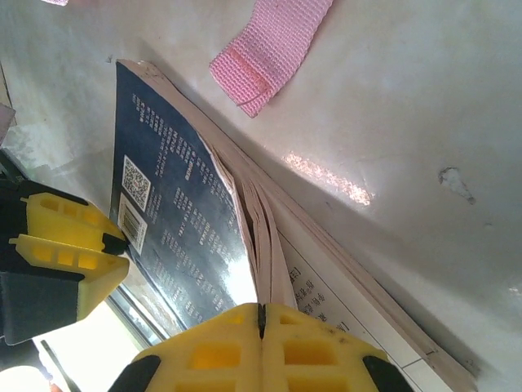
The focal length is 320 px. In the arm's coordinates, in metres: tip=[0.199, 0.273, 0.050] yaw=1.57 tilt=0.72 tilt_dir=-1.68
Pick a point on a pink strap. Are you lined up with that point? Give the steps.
Pink strap: pixel (256, 64)
Going straight down, the gripper lands at: (315, 276)
Offset right in the picture ≈ -0.034 m
Offset up in the picture ≈ 0.070 m
Picture right, in the arm's axes = (cos(yaw), sin(yaw)) = (cos(1.57), sin(1.57)) = (0.001, 1.000)
Picture up, in the arm's axes = (-sin(yaw), cos(yaw)) = (-1.000, 0.001)
Move = offset right × picture right + offset up × picture up = -0.034 × (0.001, 1.000) + 0.070 × (-1.000, 0.001) = (-0.070, -0.034) m
New position = tip + move = (0.199, 0.273) + (-0.070, -0.034) = (0.129, 0.239) m
Distance to move = √((-0.070)² + (-0.034)²) = 0.078 m
Lined up (within 0.02 m)? 0.078 ≥ 0.02, so no
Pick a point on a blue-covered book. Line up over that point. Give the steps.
Blue-covered book: pixel (173, 208)
Going straight down, the gripper lands at: (315, 276)
Offset right in the picture ≈ -0.080 m
Offset up in the picture ≈ 0.005 m
Picture right, in the arm's axes = (cos(yaw), sin(yaw)) = (cos(1.57), sin(1.57)) = (0.001, 1.000)
Picture up, in the arm's axes = (-sin(yaw), cos(yaw)) = (-1.000, 0.001)
Move = offset right × picture right + offset up × picture up = -0.080 × (0.001, 1.000) + 0.005 × (-1.000, 0.001) = (-0.005, -0.080) m
New position = tip + move = (0.199, 0.273) + (-0.005, -0.080) = (0.194, 0.193) m
Distance to move = √((-0.005)² + (-0.080)²) = 0.080 m
Lined up already (within 0.02 m)? 0.080 ≥ 0.02, so no
